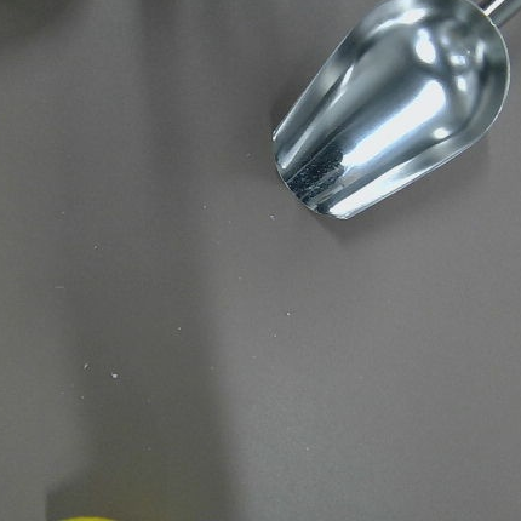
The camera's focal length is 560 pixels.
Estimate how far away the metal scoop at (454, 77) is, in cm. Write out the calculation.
True size ≈ 9.2 cm
Opposite edges: (378, 6), (497, 117)
Apparent size = √((497 − 378)² + (117 − 6)²) = 163 px
Distance = focal length × true size ÷ apparent size = 560 × 9.2 ÷ 163 = 31.6 cm
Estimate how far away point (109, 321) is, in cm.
35.7
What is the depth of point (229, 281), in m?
0.36
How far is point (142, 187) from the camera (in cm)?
35.8
